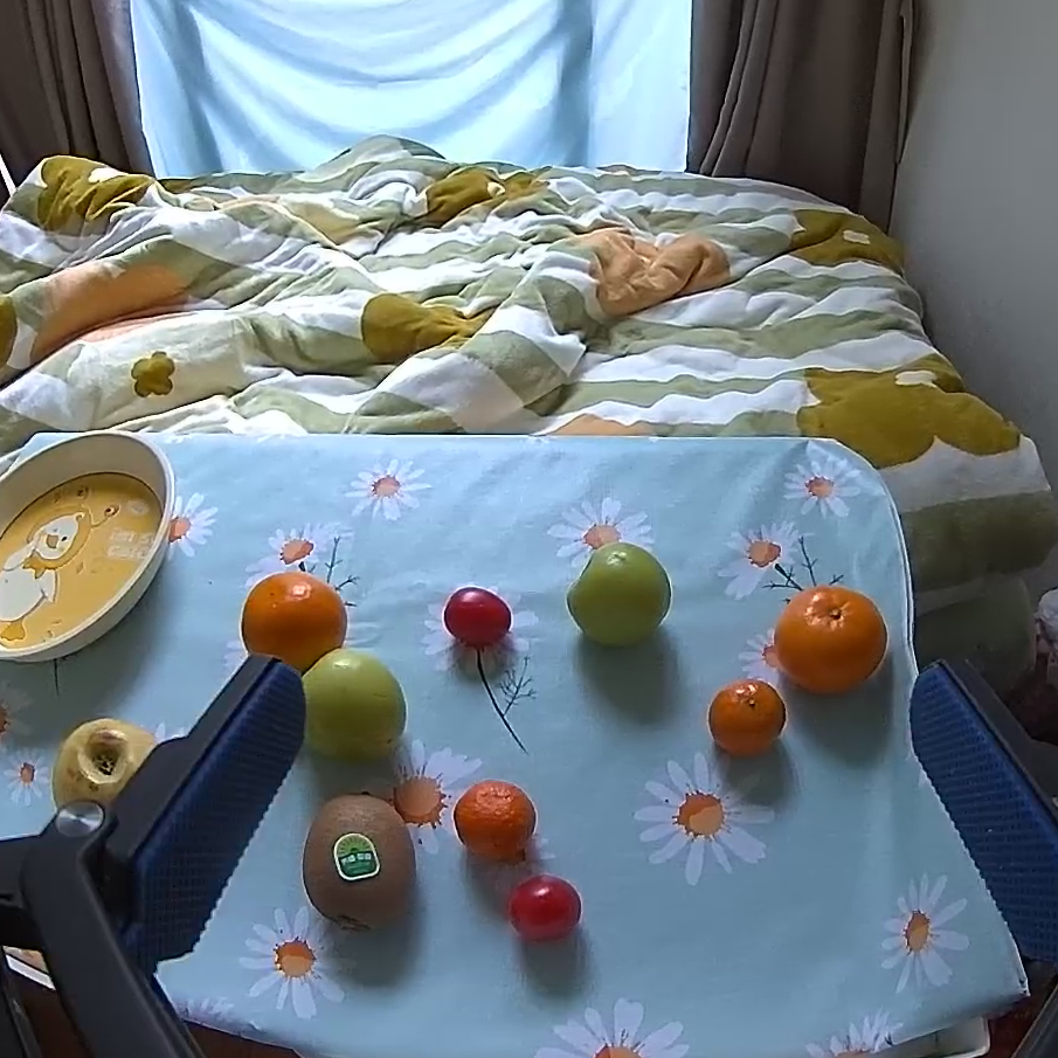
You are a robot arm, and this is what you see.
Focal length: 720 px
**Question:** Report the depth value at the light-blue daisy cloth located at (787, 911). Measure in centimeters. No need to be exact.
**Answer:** 27 cm

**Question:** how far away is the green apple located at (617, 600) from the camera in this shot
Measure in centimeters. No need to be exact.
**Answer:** 36 cm

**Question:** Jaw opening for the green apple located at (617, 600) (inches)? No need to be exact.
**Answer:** 2 in

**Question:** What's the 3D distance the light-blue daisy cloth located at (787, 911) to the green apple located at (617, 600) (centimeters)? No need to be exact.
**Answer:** 18 cm

